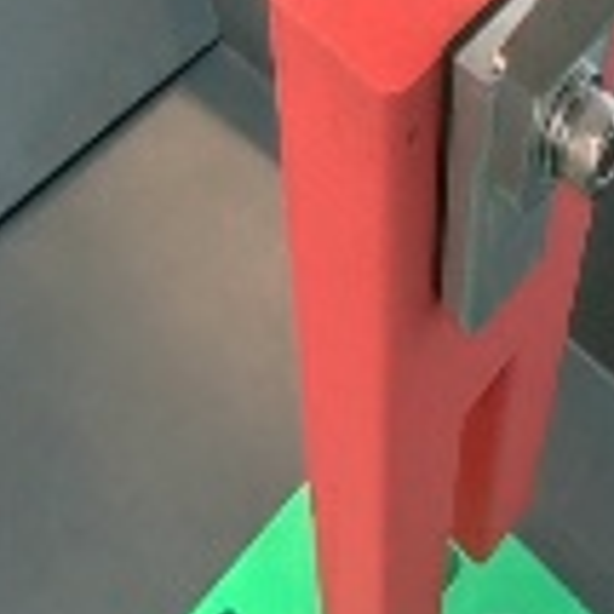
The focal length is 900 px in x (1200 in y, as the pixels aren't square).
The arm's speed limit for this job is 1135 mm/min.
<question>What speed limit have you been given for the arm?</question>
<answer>The arm's speed limit is 1135 mm/min.</answer>
<question>Which sits further from the lens, the point at x=312, y=301 or the point at x=484, y=507? Reply in plain English.</question>
<answer>Farther: the point at x=484, y=507</answer>
<question>Looking from the camera, how much further away is the point at x=129, y=341 than the point at x=398, y=88, in centimetres? Round it. Reply in plain English.</question>
<answer>Close to 38 centimeters.</answer>
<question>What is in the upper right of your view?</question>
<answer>It is a grey metal bracket or plate with a shiny round fastener on it.</answer>
<question>From the camera's viewpoint, is the point at x=8, y=249 closer in than the point @ x=398, y=289? Answer yes or no.</question>
<answer>No</answer>
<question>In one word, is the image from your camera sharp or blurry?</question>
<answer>Blurry</answer>
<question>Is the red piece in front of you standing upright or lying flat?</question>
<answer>The red piece is standing upright.</answer>
